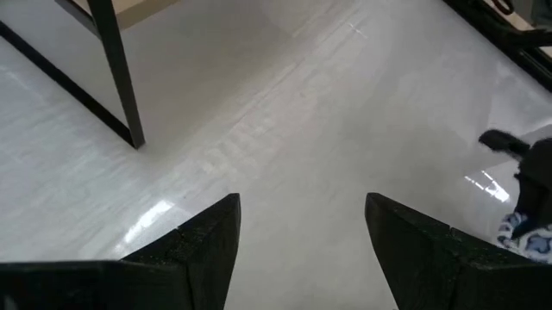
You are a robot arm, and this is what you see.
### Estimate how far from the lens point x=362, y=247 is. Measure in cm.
From the viewpoint of this photo, point x=362, y=247 is 30.4 centimetres away.

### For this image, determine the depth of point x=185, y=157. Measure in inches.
The depth of point x=185, y=157 is 11.0 inches.

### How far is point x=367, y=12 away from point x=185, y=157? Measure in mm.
Point x=367, y=12 and point x=185, y=157 are 403 millimetres apart.

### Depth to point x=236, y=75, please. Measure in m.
Relative to the camera, point x=236, y=75 sits at a depth of 0.338 metres.

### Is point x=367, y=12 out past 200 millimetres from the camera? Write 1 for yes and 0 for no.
1

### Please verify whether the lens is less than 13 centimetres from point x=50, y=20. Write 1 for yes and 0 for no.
0

